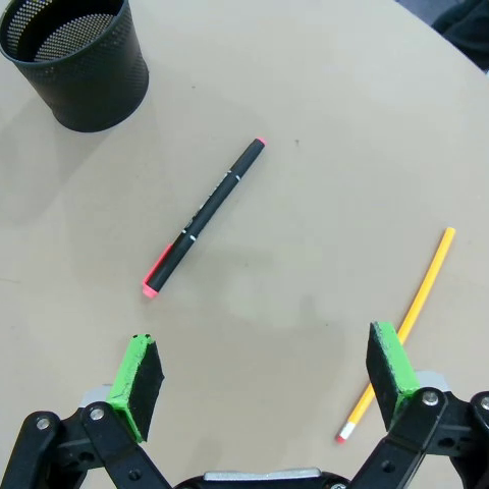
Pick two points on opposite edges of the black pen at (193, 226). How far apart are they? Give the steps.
Real size ≈ 13.0 cm
Edge pixels: (144, 294), (258, 138)
Apparent size = √((258 - 144)² + (294 - 138)²) = 193 px
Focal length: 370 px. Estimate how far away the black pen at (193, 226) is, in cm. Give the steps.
Depth = focal length × real size / apparent size = 370 × 13.0 / 193 = 24.9 cm
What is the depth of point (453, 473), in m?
0.259
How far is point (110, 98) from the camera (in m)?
0.213
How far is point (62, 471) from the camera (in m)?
0.081
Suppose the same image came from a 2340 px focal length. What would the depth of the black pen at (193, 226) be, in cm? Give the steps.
Depth = focal length × real size / apparent size = 2340 × 13.0 / 193 = 157.6 cm
